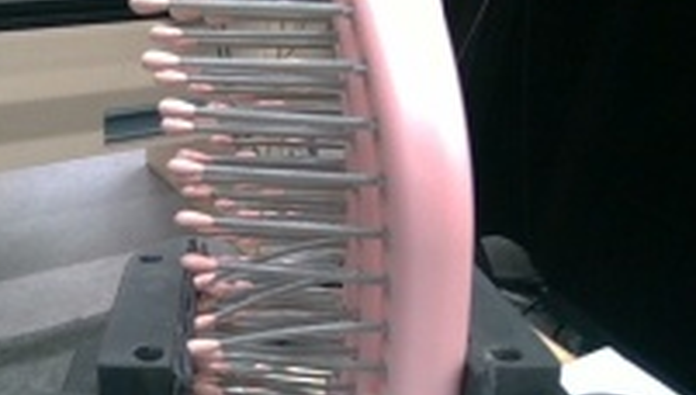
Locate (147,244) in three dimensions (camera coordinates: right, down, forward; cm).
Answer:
(-48.8, 11.2, 177.0)

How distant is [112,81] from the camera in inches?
54.34

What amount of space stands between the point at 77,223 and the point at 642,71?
126.6 cm

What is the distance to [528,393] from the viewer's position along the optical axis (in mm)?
78

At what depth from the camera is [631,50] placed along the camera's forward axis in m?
1.450

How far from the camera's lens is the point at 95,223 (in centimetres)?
182.1

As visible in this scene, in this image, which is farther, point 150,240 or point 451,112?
point 150,240

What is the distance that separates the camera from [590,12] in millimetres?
1510

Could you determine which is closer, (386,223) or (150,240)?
(386,223)

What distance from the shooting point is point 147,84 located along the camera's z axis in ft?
4.685

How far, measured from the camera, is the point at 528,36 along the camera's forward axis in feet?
4.827

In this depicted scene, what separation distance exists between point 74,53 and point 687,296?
46.03 inches

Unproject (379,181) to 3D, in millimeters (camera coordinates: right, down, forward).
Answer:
(3, -1, 78)

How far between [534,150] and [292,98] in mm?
1619

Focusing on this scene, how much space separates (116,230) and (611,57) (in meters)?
1.137

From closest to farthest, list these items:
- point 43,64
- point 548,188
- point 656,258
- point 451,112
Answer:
point 451,112 → point 43,64 → point 656,258 → point 548,188

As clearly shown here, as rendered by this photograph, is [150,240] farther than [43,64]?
Yes

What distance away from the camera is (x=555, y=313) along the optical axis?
1.706m

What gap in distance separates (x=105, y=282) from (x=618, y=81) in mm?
1097

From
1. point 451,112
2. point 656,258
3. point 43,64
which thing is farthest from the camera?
point 656,258

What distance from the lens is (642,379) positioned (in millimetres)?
546

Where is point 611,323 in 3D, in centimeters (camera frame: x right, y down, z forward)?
(51.4, 25.7, 159.3)

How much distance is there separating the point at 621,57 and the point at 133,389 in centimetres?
150.7
